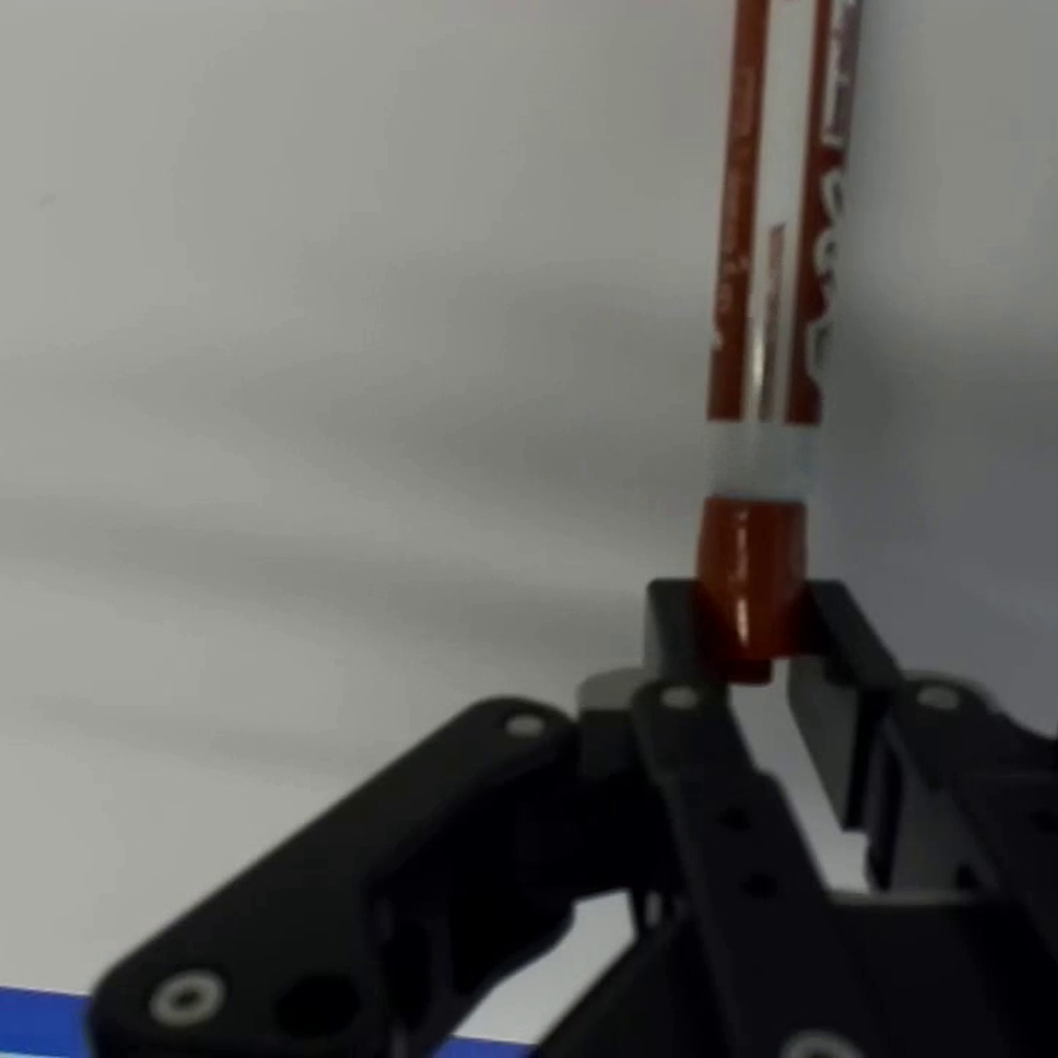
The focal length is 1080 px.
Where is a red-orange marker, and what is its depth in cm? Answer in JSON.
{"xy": [764, 237], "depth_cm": 15.2}
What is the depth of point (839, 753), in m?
0.139
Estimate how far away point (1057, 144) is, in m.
0.184
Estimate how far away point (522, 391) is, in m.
0.198
